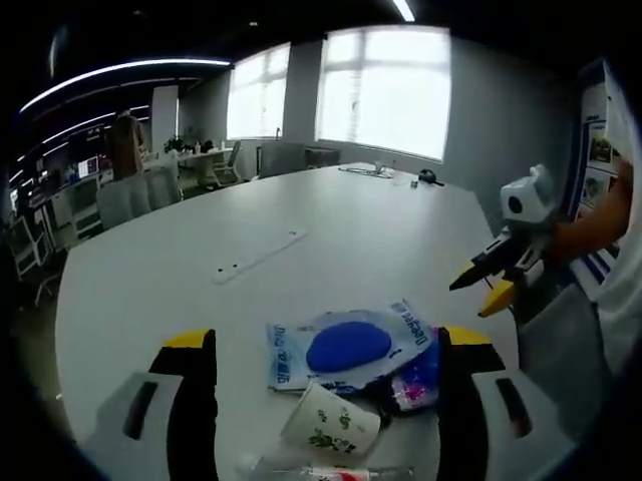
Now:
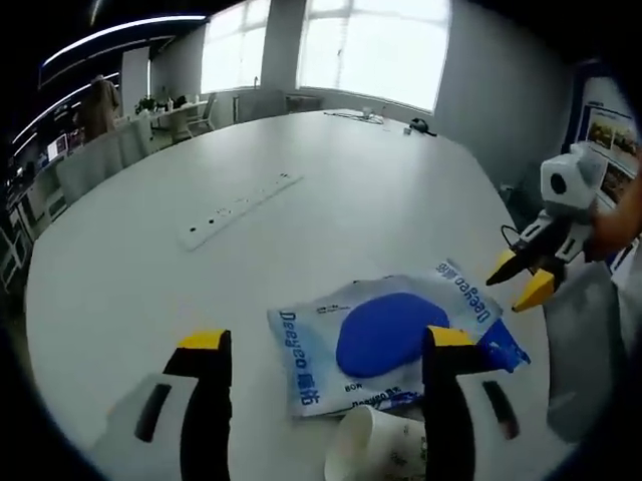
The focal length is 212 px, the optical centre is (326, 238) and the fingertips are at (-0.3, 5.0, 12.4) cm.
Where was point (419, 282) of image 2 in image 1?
[376, 314]
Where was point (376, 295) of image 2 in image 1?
[342, 321]
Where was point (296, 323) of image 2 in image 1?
[284, 334]
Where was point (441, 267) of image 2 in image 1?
[396, 304]
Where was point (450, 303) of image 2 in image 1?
[396, 330]
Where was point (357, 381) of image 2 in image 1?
[317, 373]
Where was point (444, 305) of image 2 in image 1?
[391, 331]
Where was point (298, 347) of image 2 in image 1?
[282, 348]
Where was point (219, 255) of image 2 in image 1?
[239, 289]
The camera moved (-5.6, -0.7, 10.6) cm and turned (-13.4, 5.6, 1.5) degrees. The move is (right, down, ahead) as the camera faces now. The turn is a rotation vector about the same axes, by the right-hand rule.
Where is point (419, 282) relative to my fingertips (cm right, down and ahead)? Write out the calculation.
In image 1: (376, 314)
Lens distortion: too large to triangulate
Depth ≈ 21.2 cm
Right of the camera ≈ 10.1 cm
Down from the camera ≈ 4.7 cm
Offset = (right, down, depth) - fingertips = (10.1, 4.7, 21.2) - (-0.3, 5.0, 12.4) = (10.4, -0.3, 8.8) cm
Is that point where the fingertips would close? no
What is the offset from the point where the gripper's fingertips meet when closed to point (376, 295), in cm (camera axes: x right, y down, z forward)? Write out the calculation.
In image 1: (342, 321)
Lens distortion: small
Corrected for the turn = (342, 321) rotated by (13.4, -5.6, -1.5) degrees = (322, 267)
Parallax in x = 322 - 376 = -54 px
Pixels from centre = 322 - 326 = -4 px
Depth = (focal length × move right - pixels from centre × move ahead) / parallax = (212 × (-5.6) - (-4) × 10.6) / (-54) = (-1187.2 - (-42.4)) / (-54) = -1144.8 / (-54) = 21.2 cm
Right of the camera ≈ 5.2 cm
Down from the camera ≈ 5.9 cm
Offset = (right, down, depth) - fingertips = (5.2, 5.9, 21.2) - (-0.3, 5.0, 12.4) = (5.5, 0.9, 8.8) cm
Is that point where the fingertips would close? no
